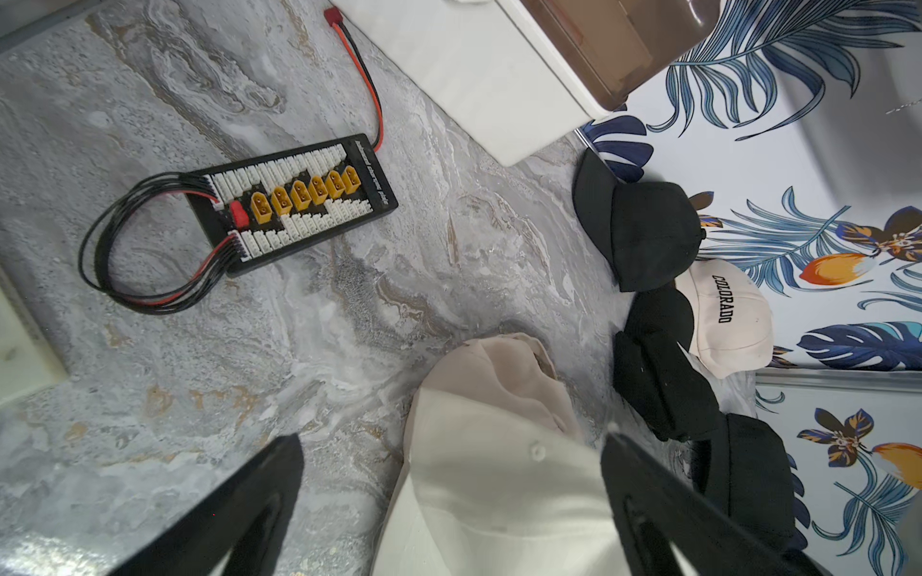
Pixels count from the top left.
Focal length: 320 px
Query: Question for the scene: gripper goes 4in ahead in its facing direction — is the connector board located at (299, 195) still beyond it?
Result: Yep
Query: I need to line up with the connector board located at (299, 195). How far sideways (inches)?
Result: 5in to the left
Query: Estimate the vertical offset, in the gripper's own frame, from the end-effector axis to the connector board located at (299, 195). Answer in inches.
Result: 1in up
